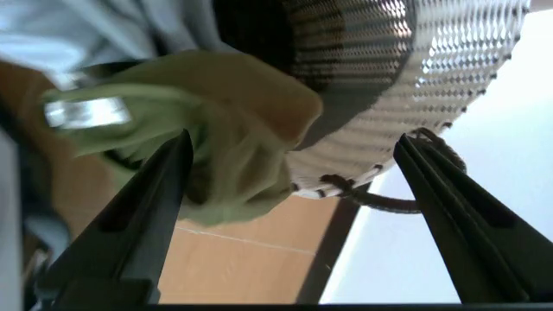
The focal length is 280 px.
Question: Going by depth from the camera, is the point at 328,212 the nearer one relative to the point at 480,109?
Answer: No.

Question: Which one's nearer, the point at 437,72 or the point at 82,185? Use a full sentence.
Answer: Comparing the point at 437,72 with the point at 82,185, the nearer to the camera is the point at 437,72.

Question: What is the depth value of the point at 50,193? Use a full sentence.
Answer: Looking through the camera, the point at 50,193 is about 0.572 metres away.

Question: Straight-line distance, the point at 50,193 to the point at 328,212? Use a full sentence.
Answer: distance from the point at 50,193 to the point at 328,212 is roughly 0.696 metres

Question: distance from camera to the point at 401,225? Use a full sentence.
Answer: The range from the camera to the point at 401,225 is 0.732 metres.

